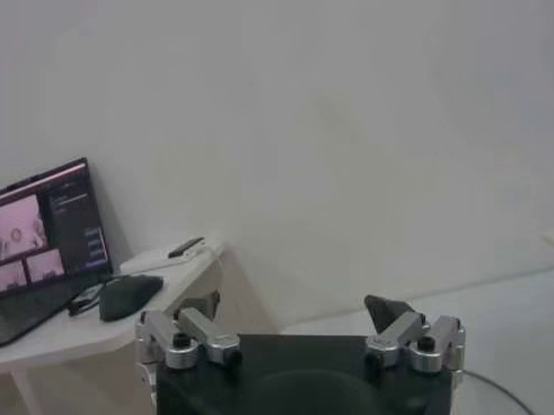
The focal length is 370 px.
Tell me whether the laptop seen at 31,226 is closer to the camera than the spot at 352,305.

No

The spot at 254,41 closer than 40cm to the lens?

No

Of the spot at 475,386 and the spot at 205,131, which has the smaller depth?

The spot at 475,386 is closest.

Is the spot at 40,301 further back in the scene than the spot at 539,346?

Yes

